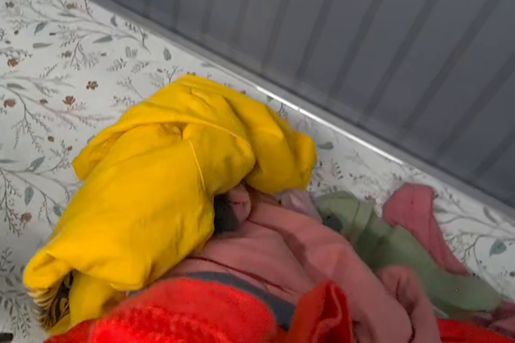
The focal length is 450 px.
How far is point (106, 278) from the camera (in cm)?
28.0
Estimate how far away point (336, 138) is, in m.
0.647
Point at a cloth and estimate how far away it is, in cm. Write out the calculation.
Pixel: (196, 141)
Edge pixels: (26, 268), (274, 112)
Size in pixels = sqrt((274 - 26)^2 + (268 - 112)^2) = 293 px
Actual size: about 23.3 cm
Depth = focal length * actual size / size in pixels = 450 * 23.3 / 293 = 35.8 cm
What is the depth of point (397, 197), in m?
0.567
